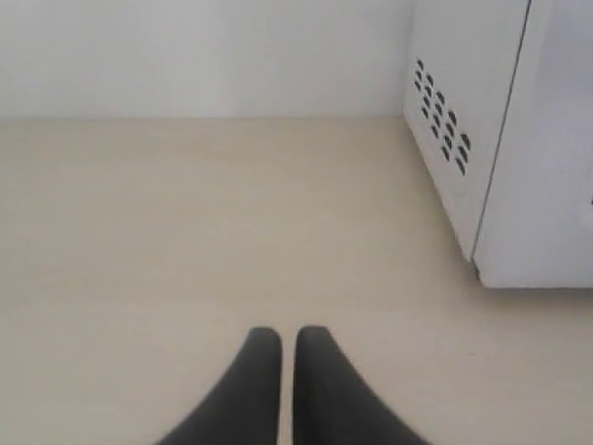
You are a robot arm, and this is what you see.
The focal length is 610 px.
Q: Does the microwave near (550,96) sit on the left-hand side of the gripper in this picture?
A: no
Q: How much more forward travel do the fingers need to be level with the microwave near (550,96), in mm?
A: 231 millimeters
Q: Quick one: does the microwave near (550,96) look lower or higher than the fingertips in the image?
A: higher
